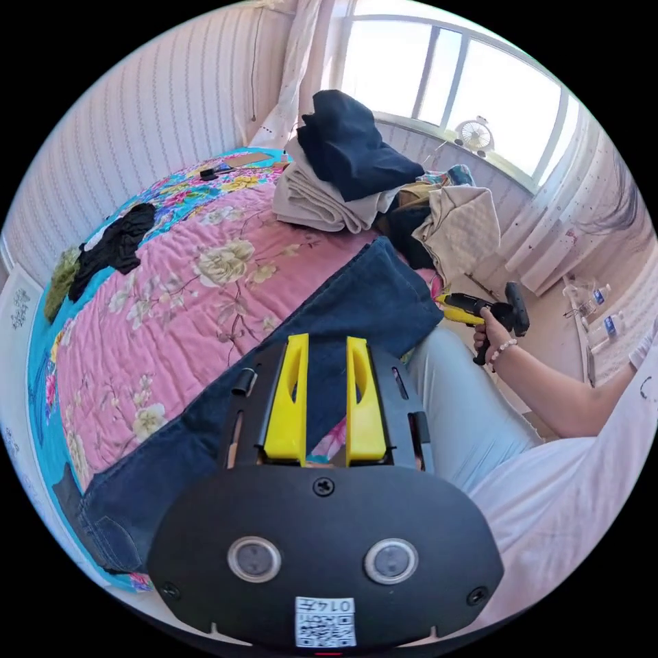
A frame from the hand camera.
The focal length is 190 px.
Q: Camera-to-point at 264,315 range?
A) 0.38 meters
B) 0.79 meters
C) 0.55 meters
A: A
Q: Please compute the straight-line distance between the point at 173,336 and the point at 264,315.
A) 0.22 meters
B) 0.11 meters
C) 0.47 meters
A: A
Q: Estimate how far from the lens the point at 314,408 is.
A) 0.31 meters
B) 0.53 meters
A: A
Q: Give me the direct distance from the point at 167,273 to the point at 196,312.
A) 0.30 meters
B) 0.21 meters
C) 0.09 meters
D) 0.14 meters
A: B
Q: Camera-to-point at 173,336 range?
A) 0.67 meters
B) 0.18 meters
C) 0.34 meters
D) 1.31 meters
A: C
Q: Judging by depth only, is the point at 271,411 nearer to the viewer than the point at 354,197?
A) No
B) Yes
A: B
